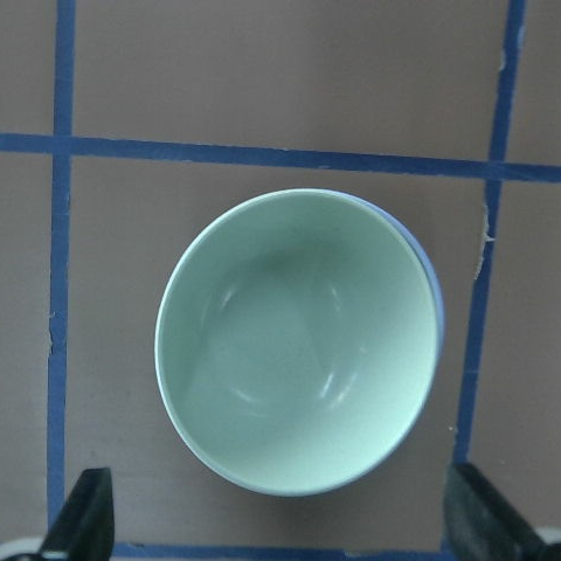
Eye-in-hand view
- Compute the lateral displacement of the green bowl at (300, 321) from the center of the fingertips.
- 25 millimeters right
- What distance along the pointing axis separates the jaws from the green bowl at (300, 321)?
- 150 millimeters
